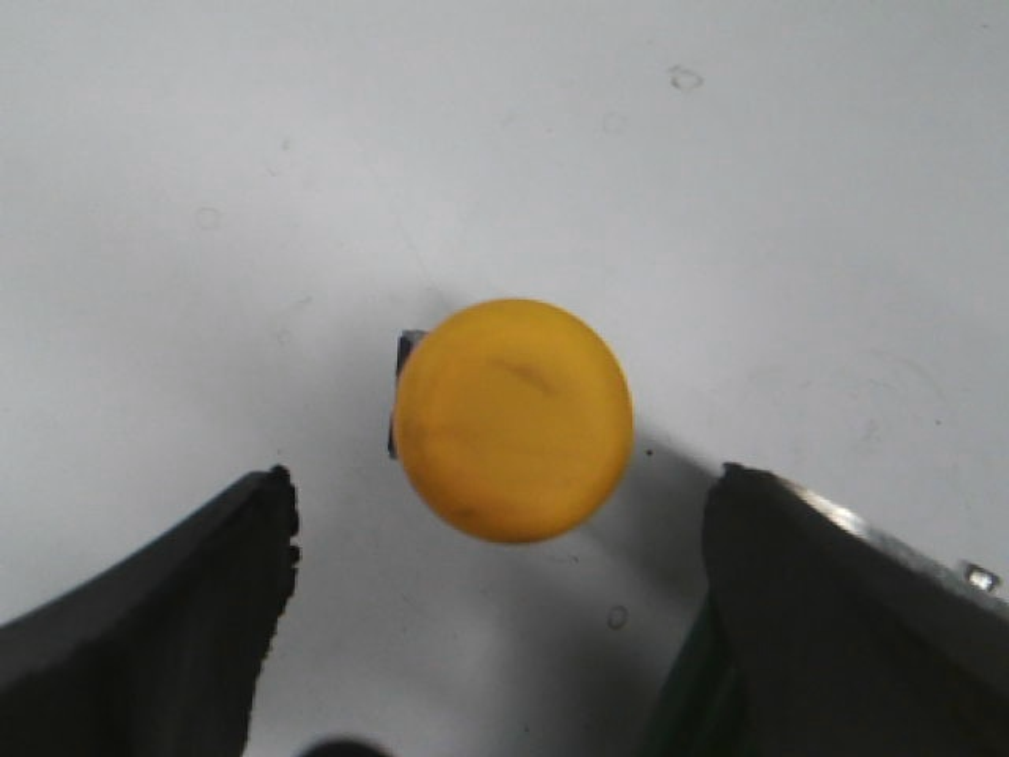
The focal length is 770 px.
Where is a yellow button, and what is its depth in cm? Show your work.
Position in the image: (513, 418)
Opposite edges: (513, 300), (513, 541)
Span in pixels = 541 − 300 = 241 px
True span ≈ 3.8 cm
Depth = focal length × true span ÷ span in pixels = 770 × 3.8 ÷ 241 = 12.1 cm
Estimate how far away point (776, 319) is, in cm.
20.9
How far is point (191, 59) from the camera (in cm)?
18.9
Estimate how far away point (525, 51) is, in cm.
20.2
